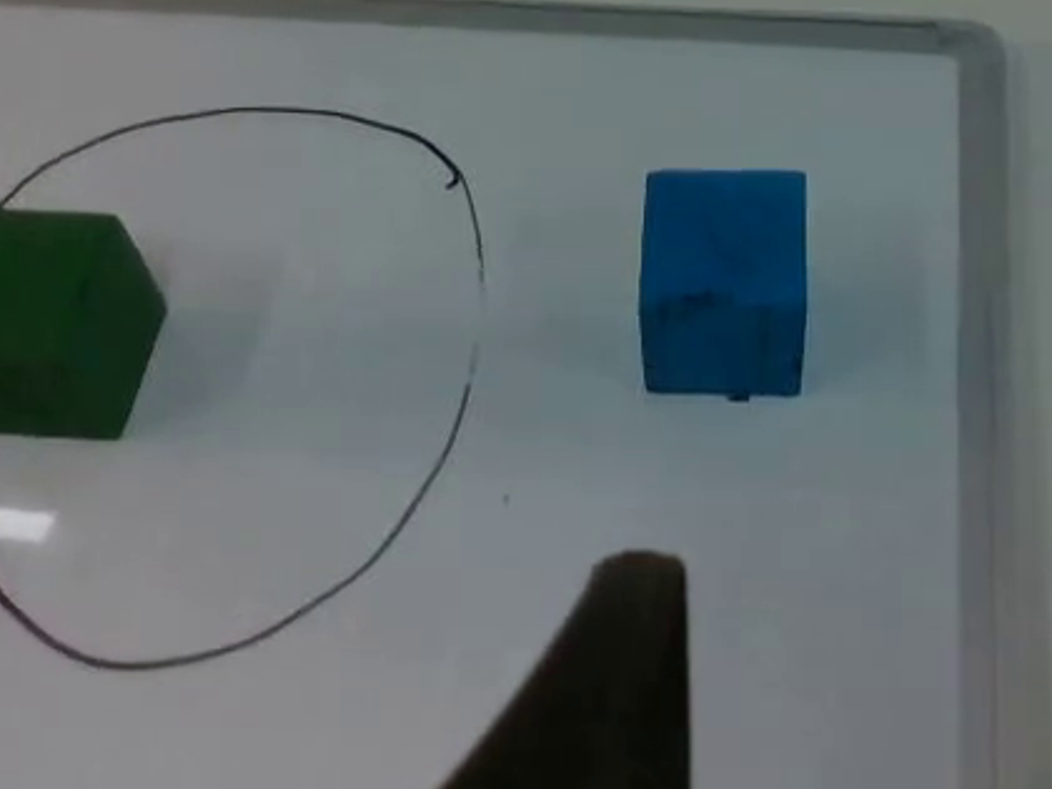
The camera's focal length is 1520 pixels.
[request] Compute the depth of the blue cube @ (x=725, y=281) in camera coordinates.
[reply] 0.439 meters
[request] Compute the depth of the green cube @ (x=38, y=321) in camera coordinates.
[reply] 0.437 meters
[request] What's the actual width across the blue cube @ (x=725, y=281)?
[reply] 0.048 meters
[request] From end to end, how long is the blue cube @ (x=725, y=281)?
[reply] 0.069 meters
